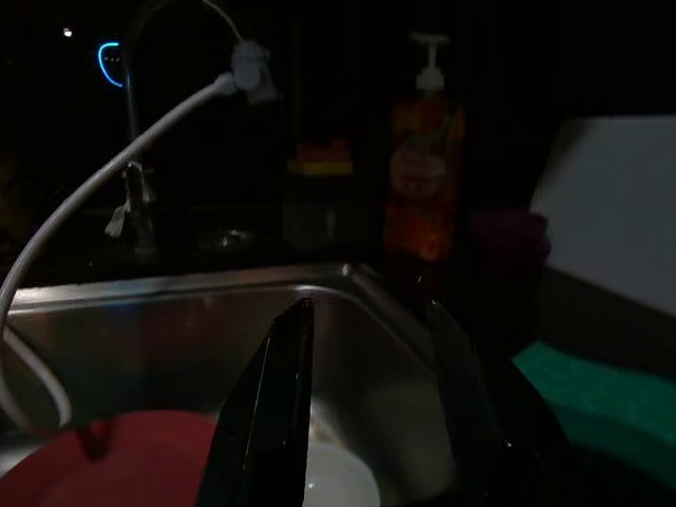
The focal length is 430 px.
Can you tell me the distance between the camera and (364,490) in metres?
0.395

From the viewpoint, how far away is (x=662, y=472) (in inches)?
8.33

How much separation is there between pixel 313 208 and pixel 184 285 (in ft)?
0.604

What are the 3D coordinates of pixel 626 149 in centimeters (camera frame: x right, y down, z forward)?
(32.5, -11.0, 46.3)

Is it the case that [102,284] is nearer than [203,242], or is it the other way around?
[102,284]

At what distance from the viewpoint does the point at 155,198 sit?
50.3 cm

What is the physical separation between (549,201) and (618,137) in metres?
0.101

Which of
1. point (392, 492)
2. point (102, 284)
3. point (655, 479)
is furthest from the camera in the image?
point (102, 284)

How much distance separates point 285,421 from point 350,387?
43.8 centimetres

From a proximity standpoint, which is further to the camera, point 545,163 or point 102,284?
point 545,163

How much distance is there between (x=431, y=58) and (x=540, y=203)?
9.13 inches

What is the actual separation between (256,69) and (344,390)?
36.2cm

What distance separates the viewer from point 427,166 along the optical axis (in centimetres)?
48.8

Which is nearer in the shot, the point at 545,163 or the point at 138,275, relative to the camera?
the point at 138,275

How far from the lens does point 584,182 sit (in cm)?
49.7

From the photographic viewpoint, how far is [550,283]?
1.542 feet

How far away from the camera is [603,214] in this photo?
47.2cm

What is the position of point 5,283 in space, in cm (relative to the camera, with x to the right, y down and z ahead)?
(-26.5, 2.8, 33.8)

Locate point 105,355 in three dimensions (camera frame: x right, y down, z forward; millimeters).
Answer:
(-254, 118, 463)

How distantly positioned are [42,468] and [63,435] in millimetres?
34

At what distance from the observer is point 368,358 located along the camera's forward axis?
1.486 feet

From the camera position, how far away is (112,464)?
39.7 cm

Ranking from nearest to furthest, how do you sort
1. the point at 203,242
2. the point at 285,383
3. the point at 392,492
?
the point at 285,383 < the point at 392,492 < the point at 203,242
